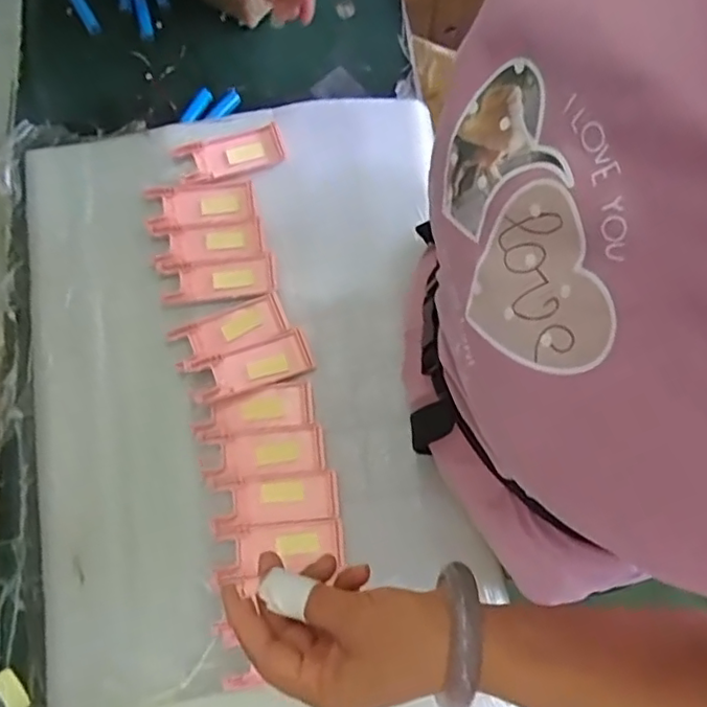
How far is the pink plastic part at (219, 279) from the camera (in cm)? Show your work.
Endpoints: (163, 299), (276, 279)
Physical size ≈ 10.3 cm
Apparent size = sqrt((276 - 163)^2 + (299 - 279)^2) = 115 px
Focal length ≈ 620 px
Distance from the camera = focal length * physical size / apparent size = 620 * 10.3 / 115 = 55.5 cm
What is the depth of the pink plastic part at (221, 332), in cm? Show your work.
Endpoints: (177, 366), (288, 322)
Physical size ≈ 10.4 cm
Apparent size = sqrt((288 - 177)^2 + (366 - 322)^2) = 119 px
Distance from the camera = focal length * physical size / apparent size = 620 * 10.4 / 119 = 54.2 cm
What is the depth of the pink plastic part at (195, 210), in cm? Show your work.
Endpoints: (147, 222), (255, 204)
Physical size ≈ 10.3 cm
Apparent size = sqrt((255 - 147)^2 + (222 - 204)^2) = 109 px
Distance from the camera = focal length * physical size / apparent size = 620 * 10.3 / 109 = 58.6 cm
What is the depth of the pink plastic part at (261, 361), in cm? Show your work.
Endpoints: (196, 394), (310, 350)
Physical size ≈ 10.6 cm
Apparent size = sqrt((310 - 196)^2 + (394 - 350)^2) = 122 px
Distance from the camera = focal length * physical size / apparent size = 620 * 10.6 / 122 = 53.9 cm
